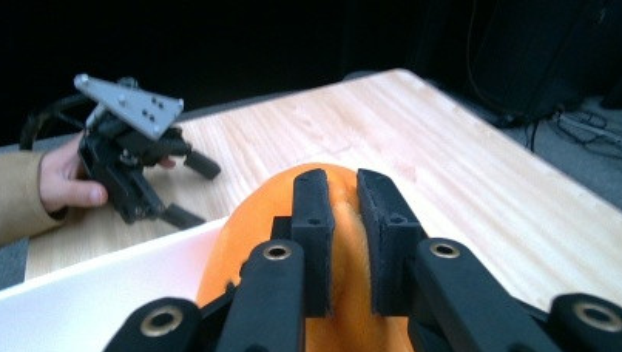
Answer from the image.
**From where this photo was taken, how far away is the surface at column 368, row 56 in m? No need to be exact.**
1.6

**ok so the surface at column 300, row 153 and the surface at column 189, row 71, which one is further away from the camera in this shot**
surface at column 189, row 71

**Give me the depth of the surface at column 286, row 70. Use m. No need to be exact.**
1.4

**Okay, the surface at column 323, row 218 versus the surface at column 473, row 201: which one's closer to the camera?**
surface at column 323, row 218

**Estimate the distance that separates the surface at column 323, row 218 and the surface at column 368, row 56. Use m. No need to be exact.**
1.6

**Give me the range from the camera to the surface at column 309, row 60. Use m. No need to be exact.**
1.5

